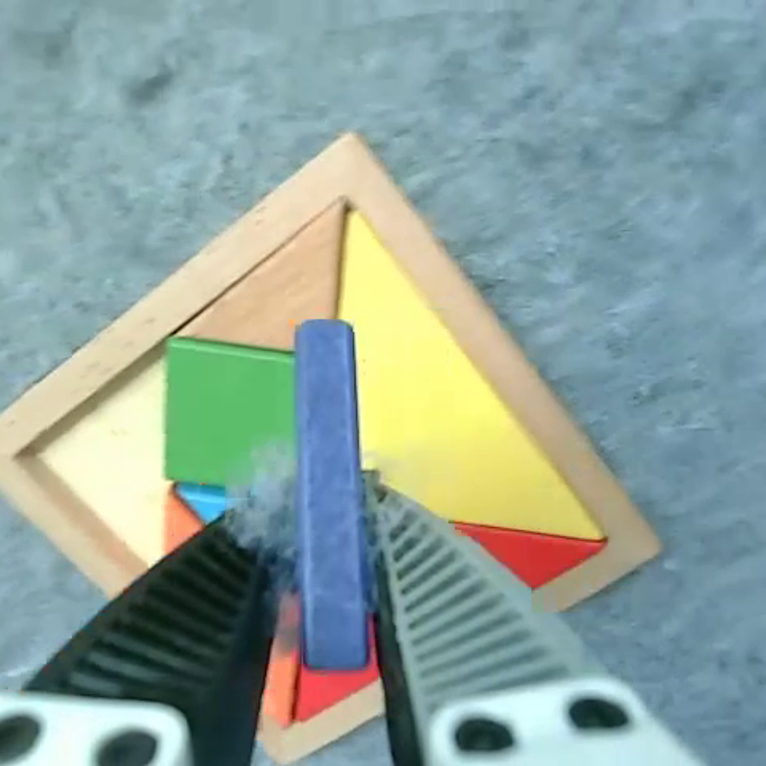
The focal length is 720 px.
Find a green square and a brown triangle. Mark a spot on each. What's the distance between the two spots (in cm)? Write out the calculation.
Green square: at (230, 402), depth ≈ 16.3 cm
Brown triangle: at (291, 291), depth ≈ 15.4 cm
Difference across the image ≈ 2.8 cm
Depth difference = 16.3 - 15.4 = 0.9 cm
Straight-line distance = sqrt(difference across the image^2 + depth difference^2) = sqrt(2.8^2 + 0.9^2) = 2.9 cm
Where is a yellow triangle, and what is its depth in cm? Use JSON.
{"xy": [439, 434], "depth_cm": 16.4}
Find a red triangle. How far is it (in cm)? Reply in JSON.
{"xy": [535, 557], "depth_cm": 17.4}
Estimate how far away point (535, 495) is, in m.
0.168
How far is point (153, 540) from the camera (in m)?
0.187
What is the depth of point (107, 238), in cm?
16.2
